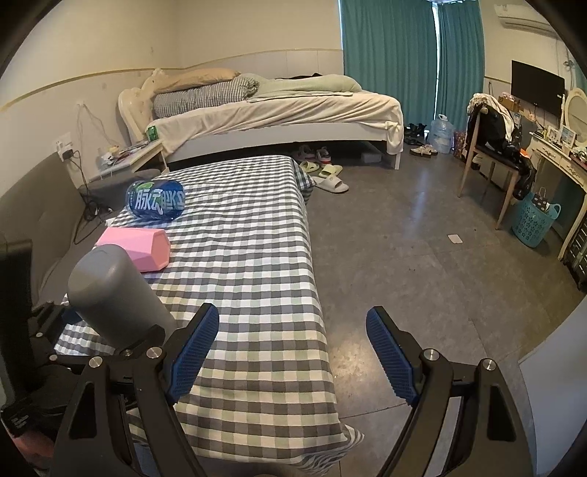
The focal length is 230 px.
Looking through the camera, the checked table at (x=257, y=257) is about 265 mm away.
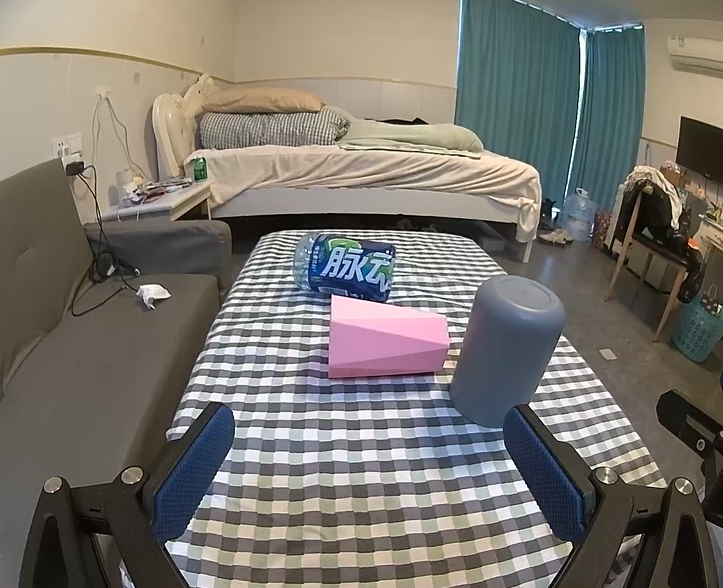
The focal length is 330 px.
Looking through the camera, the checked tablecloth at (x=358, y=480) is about 185 mm away.
